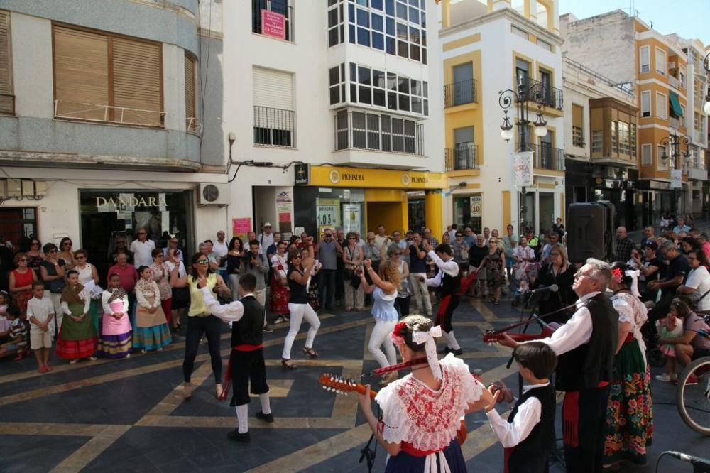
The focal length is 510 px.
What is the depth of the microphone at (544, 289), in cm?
550.8
